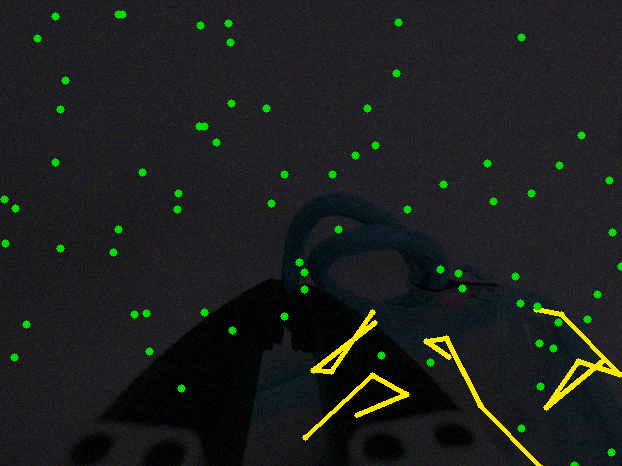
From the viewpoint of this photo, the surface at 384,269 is 24 cm away.
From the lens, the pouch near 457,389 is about 23 cm away.
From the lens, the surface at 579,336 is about 23 cm away.
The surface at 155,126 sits 24 cm from the camera.
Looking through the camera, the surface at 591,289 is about 24 cm away.
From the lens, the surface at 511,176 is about 24 cm away.
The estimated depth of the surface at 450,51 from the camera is 25 cm.
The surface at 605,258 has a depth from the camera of 24 cm.
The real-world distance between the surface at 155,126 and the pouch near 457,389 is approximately 21 cm.
